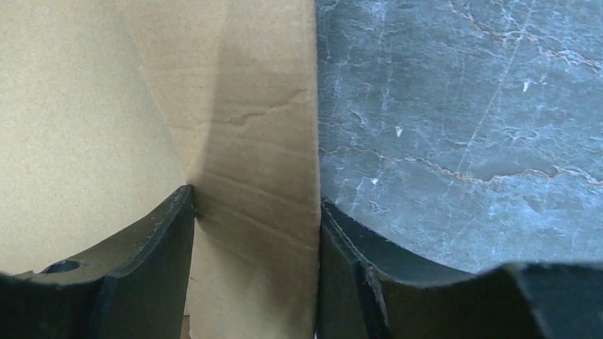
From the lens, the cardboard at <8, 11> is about 148mm away.
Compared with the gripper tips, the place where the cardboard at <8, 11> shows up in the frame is higher.
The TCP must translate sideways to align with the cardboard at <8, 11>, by 92mm to the left.
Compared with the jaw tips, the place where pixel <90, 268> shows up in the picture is lower.
